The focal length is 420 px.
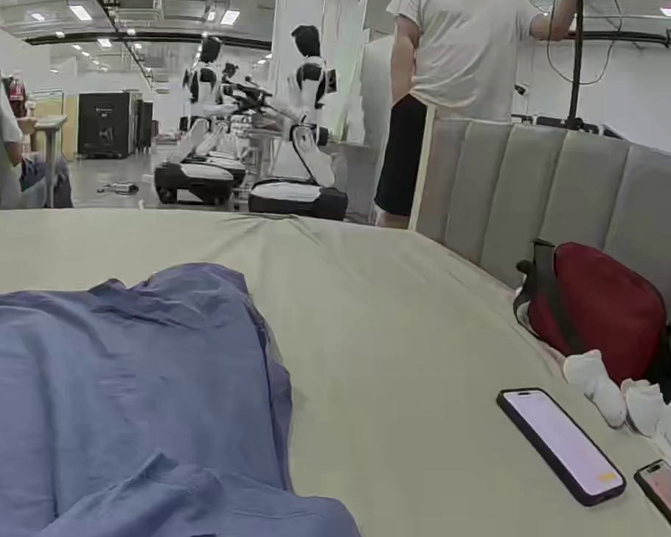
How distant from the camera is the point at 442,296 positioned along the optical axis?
0.716 m

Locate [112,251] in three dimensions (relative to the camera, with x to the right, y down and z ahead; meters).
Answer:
(-0.371, -0.041, 0.641)

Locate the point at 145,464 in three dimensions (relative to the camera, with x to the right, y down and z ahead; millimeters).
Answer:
(-114, 119, 218)

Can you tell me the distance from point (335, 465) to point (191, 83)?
3692 mm

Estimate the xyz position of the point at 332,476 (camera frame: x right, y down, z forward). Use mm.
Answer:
(3, 144, 270)

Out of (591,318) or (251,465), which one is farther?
(591,318)

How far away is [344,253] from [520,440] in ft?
1.798

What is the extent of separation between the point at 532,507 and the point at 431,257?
2.368ft

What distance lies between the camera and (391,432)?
13.18 inches

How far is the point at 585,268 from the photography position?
23.20 inches

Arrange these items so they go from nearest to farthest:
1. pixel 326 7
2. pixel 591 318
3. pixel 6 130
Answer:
pixel 591 318 < pixel 6 130 < pixel 326 7

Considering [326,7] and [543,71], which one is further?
[543,71]

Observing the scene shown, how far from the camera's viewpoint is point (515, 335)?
61.5 centimetres

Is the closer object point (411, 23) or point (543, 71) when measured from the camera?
point (411, 23)

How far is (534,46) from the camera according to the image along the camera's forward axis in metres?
6.407

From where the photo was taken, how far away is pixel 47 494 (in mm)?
182

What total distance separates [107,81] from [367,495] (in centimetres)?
760.1

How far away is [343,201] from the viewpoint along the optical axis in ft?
9.954

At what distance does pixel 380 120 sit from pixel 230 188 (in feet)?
4.681

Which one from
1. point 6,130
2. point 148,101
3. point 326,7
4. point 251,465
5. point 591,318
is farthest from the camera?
point 148,101

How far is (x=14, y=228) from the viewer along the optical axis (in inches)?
28.06

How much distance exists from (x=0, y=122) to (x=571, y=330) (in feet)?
4.493

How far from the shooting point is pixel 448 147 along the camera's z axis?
1.099m
